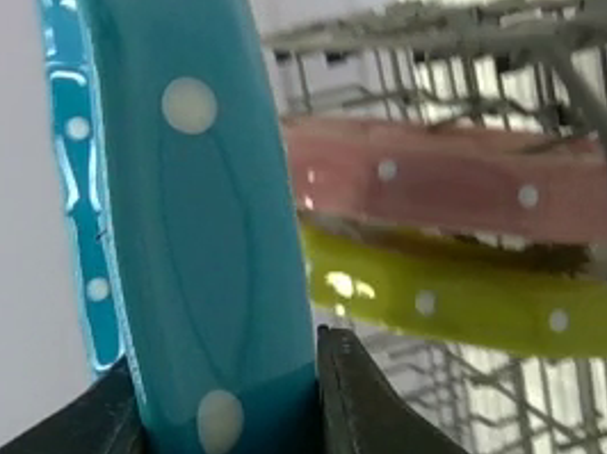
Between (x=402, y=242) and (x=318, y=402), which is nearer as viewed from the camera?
(x=318, y=402)

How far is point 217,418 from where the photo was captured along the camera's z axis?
0.106 metres

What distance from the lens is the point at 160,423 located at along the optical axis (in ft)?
0.340

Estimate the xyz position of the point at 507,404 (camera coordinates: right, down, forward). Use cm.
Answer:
(14.0, 12.3, 61.4)

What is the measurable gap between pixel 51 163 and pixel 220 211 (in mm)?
551

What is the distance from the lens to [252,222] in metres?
0.110

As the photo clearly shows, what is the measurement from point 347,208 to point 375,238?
0.081 feet

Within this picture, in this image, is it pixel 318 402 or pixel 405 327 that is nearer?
pixel 318 402

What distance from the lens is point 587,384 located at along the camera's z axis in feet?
1.713

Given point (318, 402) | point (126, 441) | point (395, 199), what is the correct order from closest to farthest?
point (126, 441), point (318, 402), point (395, 199)

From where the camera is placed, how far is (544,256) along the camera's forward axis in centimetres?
30.4

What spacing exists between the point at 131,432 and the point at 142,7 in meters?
0.050

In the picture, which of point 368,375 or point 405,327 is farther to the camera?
point 405,327

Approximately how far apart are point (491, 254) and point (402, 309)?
0.036 metres

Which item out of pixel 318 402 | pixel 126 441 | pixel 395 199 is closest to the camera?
pixel 126 441

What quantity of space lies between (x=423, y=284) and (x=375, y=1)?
0.425 metres

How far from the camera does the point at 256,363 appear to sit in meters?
0.110

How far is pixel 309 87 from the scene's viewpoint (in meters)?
0.665

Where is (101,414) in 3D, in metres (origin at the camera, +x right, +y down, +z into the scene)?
(-0.023, 0.022, 0.102)

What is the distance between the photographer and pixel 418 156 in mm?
281

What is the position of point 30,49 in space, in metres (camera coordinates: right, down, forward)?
(-0.189, -0.123, 0.614)

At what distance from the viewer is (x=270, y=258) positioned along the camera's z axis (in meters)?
0.112

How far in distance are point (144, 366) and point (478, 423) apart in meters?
0.592
